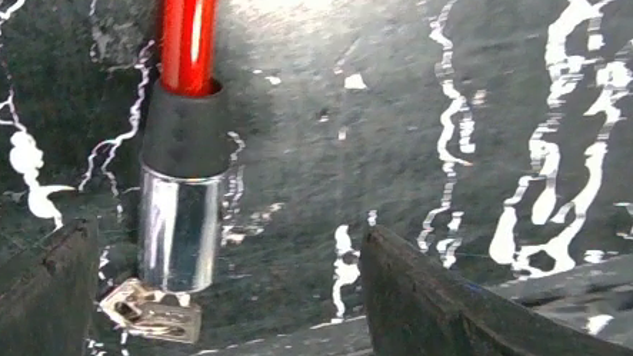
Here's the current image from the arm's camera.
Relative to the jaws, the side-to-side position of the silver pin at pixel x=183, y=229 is 0.012 m to the left.
